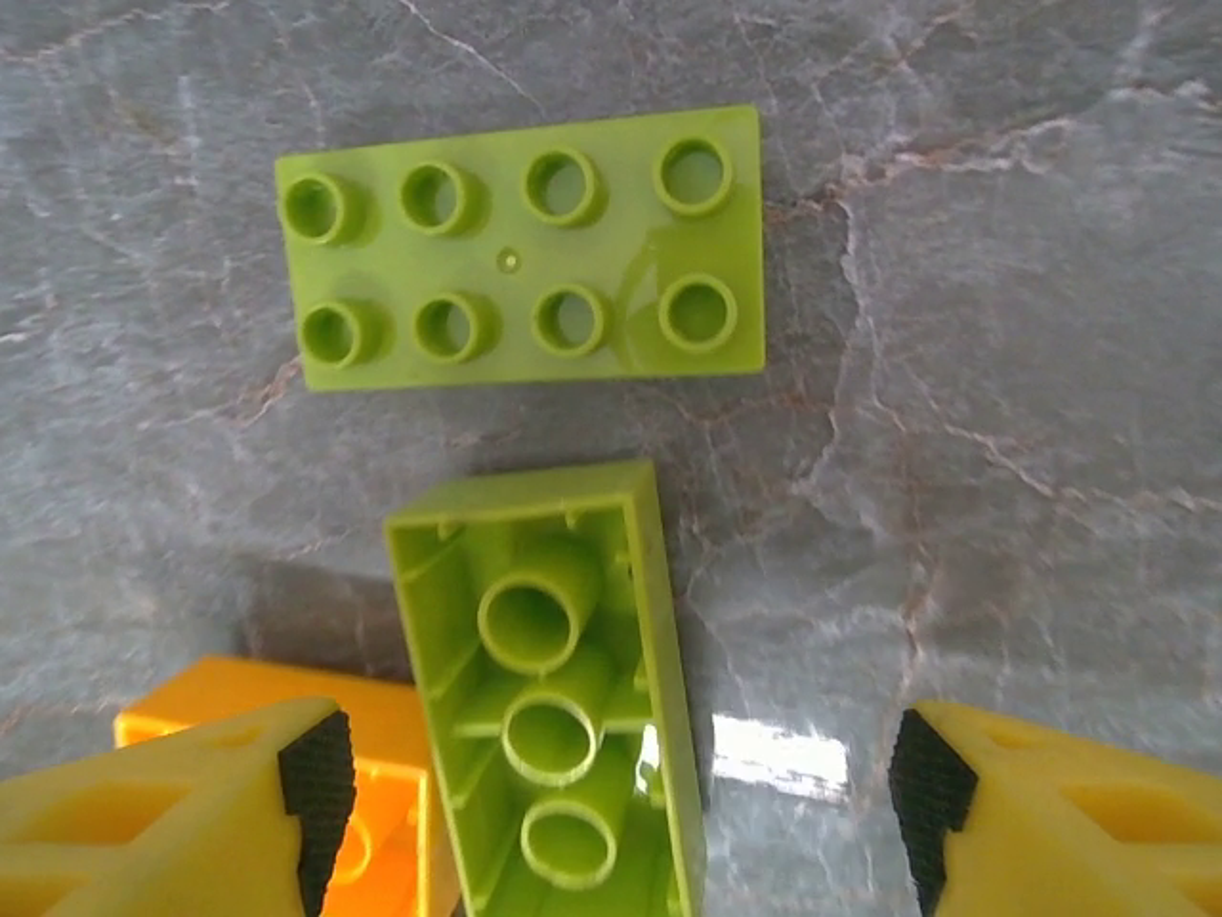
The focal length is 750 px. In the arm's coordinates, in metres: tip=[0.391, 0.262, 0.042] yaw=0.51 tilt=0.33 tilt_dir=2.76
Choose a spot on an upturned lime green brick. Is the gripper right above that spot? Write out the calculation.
Upturned lime green brick: at (545, 709)
Going straight down, the gripper lands at: (625, 722)
Gap right in the picture ≈ -0.012 m
Gap up in the picture ≈ 0.000 m
Picture right, in the arm's axes = (cos(yaw), sin(yaw)) = (cos(0.51), sin(0.51)) = (0.873, 0.488)
Picture up, in the arm's axes = (-sin(yaw), cos(yaw)) = (-0.488, 0.873)
Move = gap right × picture right + gap up × picture up = -0.012 × (0.873, 0.488) + 0.000 × (-0.488, 0.873) = (-0.010, -0.006) m
Target = tip + move = (0.391, 0.262) + (-0.010, -0.006) = (0.381, 0.256) m
Distance to move = √((-0.010)² + (-0.006)²) = 0.012 m
Lined up (within 0.02 m)? 0.012 < 0.02, so yes
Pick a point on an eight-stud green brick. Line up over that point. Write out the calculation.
Eight-stud green brick: at (520, 247)
Going straight down, the gripper lands at: (625, 722)
Gap right in the picture ≈ -0.016 m
Gap up in the picture ≈ 0.060 m
Picture right, in the arm's axes = (cos(yaw), sin(yaw)) = (cos(0.51), sin(0.51)) = (0.873, 0.488)
Picture up, in the arm's axes = (-sin(yaw), cos(yaw)) = (-0.488, 0.873)
Move = gap right × picture right + gap up × picture up = -0.016 × (0.873, 0.488) + 0.060 × (-0.488, 0.873) = (-0.043, 0.045) m
Target = tip + move = (0.391, 0.262) + (-0.043, 0.045) = (0.348, 0.307) m
Distance to move = √((-0.043)² + 0.045²) = 0.062 m
Lined up already (within 0.02 m)? 0.062 ≥ 0.02, so no
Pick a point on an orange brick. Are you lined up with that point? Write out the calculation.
Orange brick: at (384, 717)
Going straight down, the gripper lands at: (625, 722)
Gap right in the picture ≈ -0.037 m
Gap up in the picture ≈ -0.006 m
Picture right, in the arm's axes = (cos(yaw), sin(yaw)) = (cos(0.51), sin(0.51)) = (0.873, 0.488)
Picture up, in the arm's axes = (-sin(yaw), cos(yaw)) = (-0.488, 0.873)
Move = gap right × picture right + gap up × picture up = -0.037 × (0.873, 0.488) + (-0.006) × (-0.488, 0.873) = (-0.029, -0.023) m
Target = tip + move = (0.391, 0.262) + (-0.029, -0.023) = (0.362, 0.239) m
Distance to move = √((-0.029)² + (-0.023)²) = 0.037 m
Lined up (within 0.02 m)? 0.037 ≥ 0.02, so no
